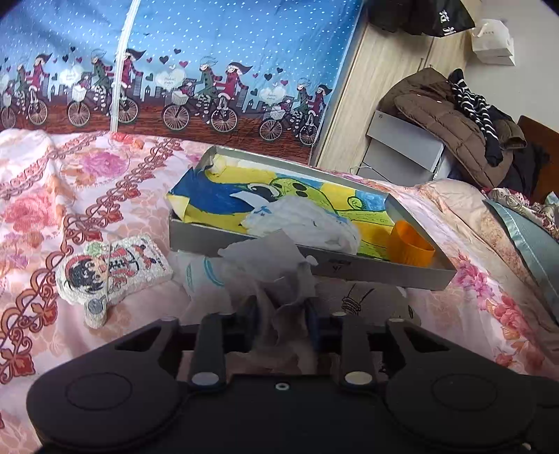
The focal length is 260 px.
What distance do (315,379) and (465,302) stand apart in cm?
36.9

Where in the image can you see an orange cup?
(412,244)

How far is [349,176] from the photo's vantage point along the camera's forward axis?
64.5cm

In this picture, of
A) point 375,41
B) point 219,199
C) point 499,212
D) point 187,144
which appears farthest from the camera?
point 375,41

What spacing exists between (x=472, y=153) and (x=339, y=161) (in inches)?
26.76

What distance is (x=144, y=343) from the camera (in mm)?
77

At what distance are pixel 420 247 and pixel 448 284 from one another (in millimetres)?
70

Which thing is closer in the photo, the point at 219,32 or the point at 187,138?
the point at 219,32

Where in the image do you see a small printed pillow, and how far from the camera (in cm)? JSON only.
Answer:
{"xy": [111, 268], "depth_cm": 18.2}

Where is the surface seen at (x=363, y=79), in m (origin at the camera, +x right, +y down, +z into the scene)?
(0.387, -0.768, 1.032)

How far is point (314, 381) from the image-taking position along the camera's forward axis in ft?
0.20

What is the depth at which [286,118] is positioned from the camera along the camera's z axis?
104.4 cm

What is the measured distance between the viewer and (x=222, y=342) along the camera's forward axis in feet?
0.26

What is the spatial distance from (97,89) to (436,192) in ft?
4.04

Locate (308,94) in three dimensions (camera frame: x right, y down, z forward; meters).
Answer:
(0.113, -0.639, 1.014)

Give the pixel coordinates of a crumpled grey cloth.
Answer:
[269, 258]

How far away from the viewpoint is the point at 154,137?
0.48m

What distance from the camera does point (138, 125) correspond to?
0.81 metres

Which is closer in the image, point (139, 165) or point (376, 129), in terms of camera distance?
point (139, 165)

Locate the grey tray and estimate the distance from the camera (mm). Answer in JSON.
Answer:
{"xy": [384, 276], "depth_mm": 289}

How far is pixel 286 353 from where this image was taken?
161 millimetres

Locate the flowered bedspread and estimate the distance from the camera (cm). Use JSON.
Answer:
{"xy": [104, 181], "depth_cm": 30.2}
